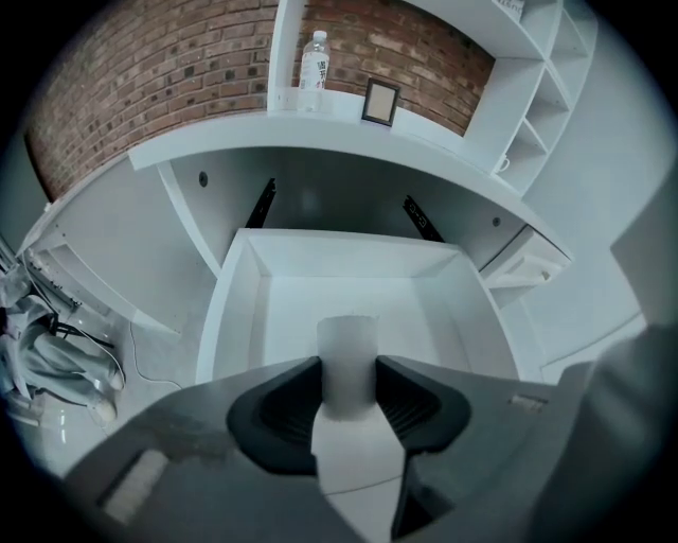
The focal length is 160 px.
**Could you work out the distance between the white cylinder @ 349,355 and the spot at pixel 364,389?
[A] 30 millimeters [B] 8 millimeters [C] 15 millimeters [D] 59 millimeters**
A

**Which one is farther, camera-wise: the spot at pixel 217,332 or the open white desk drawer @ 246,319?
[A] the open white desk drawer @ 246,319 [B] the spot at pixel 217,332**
A

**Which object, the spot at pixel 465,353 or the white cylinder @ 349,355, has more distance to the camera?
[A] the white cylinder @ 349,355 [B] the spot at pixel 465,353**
B

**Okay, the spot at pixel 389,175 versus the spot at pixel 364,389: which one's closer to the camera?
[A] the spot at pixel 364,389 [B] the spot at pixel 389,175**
A

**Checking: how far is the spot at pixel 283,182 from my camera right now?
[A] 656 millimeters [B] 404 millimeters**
B

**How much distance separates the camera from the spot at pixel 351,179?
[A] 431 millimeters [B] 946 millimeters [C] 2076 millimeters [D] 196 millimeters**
A

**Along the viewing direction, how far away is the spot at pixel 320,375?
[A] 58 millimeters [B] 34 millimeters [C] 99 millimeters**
C

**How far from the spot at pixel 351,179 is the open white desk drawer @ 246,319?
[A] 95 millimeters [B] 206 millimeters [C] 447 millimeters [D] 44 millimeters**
C

